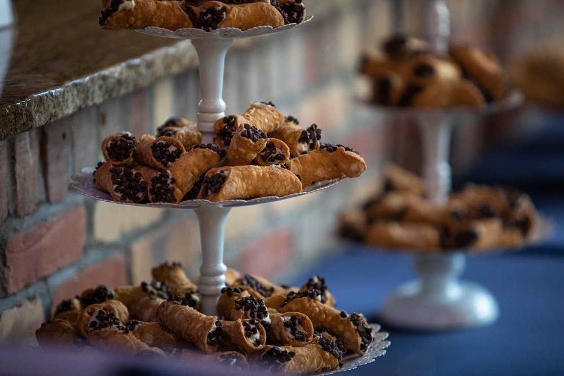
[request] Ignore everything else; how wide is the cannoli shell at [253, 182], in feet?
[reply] 0.1
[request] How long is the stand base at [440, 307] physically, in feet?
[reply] 0.6
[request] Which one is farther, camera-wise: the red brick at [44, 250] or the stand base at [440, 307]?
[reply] stand base
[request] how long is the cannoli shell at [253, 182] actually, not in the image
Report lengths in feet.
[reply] 0.3
